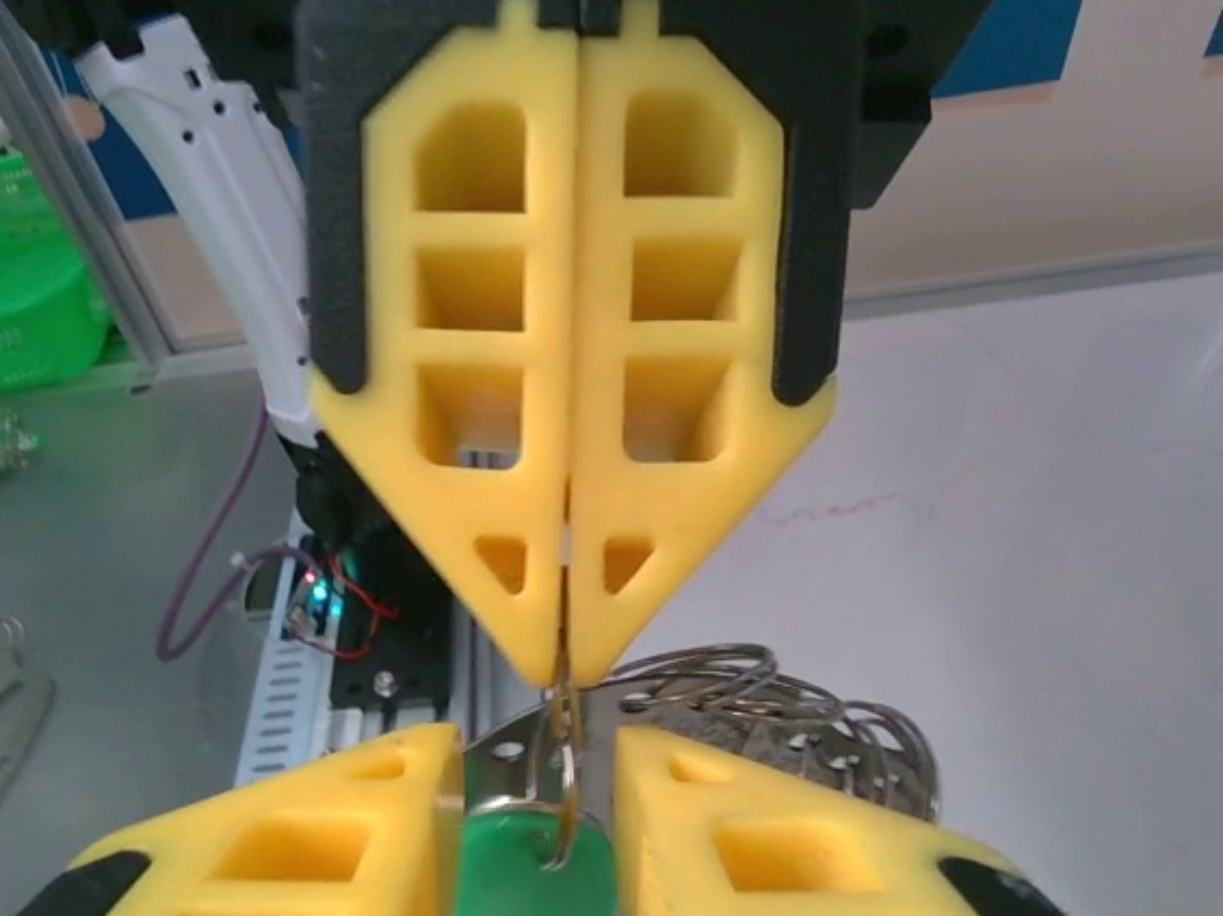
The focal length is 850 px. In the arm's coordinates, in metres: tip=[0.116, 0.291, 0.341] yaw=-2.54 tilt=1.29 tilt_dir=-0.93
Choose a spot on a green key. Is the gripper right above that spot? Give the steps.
Green key: pixel (535, 895)
Going straight down, the gripper lands at: (538, 765)
Offset right in the image: about -0.003 m
Offset up in the image: about -0.004 m
Image right, in the arm's axes = (cos(yaw), sin(yaw)) = (cos(-2.54), sin(-2.54)) = (-0.824, -0.566)
Image up, in the arm's axes = (-sin(yaw), cos(yaw)) = (0.566, -0.824)
Move = offset right * image right + offset up * image up = -0.003 * (-0.824, -0.566) + (-0.004) * (0.566, -0.824) = (0.000, 0.005) m
Target = tip + move = (0.116, 0.291) + (0.000, 0.005) = (0.116, 0.296) m
Distance to move = sqrt(0.000^2 + 0.005^2) = 0.005 m
Lined up (within 0.02 m)? 0.005 < 0.02, so yes
